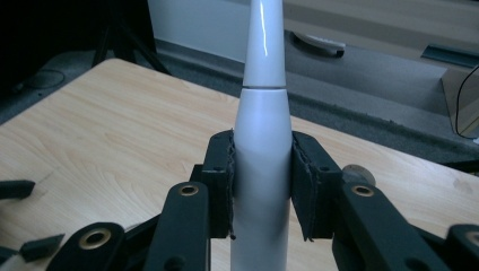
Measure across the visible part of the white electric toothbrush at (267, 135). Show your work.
Physical size ~ 2.1 cm
Edge pixels: (234, 134), (290, 136)
Apparent size = sqrt((290 - 234)**2 + (136 - 134)**2) = 56 px
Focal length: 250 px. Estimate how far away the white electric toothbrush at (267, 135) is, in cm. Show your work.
Depth = focal length * physical size / apparent size = 250 * 2.1 / 56 = 9.4 cm
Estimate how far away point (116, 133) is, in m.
0.40
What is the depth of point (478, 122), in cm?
118.3
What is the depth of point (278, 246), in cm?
9.6
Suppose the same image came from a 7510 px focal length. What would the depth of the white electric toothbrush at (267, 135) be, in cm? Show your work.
Depth = focal length * physical size / apparent size = 7510 * 2.1 / 56 = 281.6 cm
